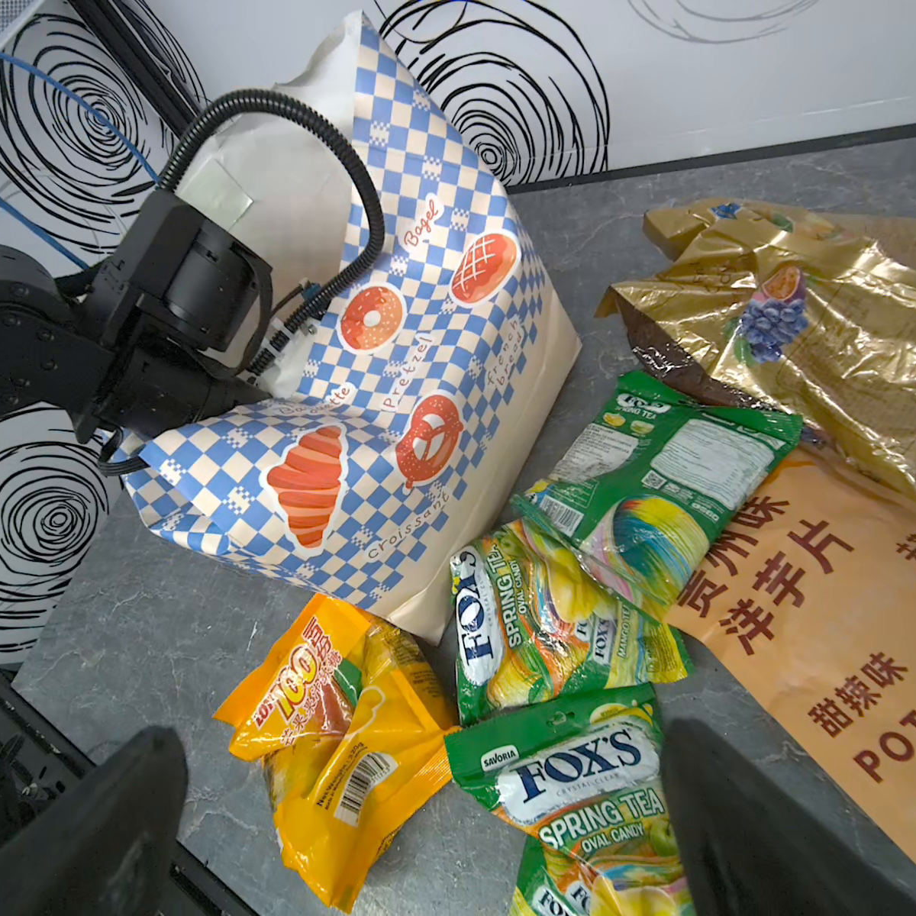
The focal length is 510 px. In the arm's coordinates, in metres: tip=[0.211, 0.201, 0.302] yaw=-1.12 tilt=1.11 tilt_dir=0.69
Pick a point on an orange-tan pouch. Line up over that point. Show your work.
Orange-tan pouch: pixel (894, 674)
Going straight down, the gripper lands at: (608, 794)
Error right in the image ≈ 0.148 m
Error up in the image ≈ 0.046 m
Image right, in the arm's axes = (cos(yaw), sin(yaw)) = (cos(-1.12), sin(-1.12)) = (0.436, -0.900)
Image up, in the arm's axes = (-sin(yaw), cos(yaw)) = (0.900, 0.436)
Move = error right × image right + error up × image up = 0.148 × (0.436, -0.900) + 0.046 × (0.900, 0.436) = (0.106, -0.113) m
New position = tip + move = (0.211, 0.201) + (0.106, -0.113) = (0.317, 0.088) m
Distance to move = √(0.106² + (-0.113)²) = 0.155 m
Lined up before moving (within 0.02 m)? 0.155 ≥ 0.02, so no
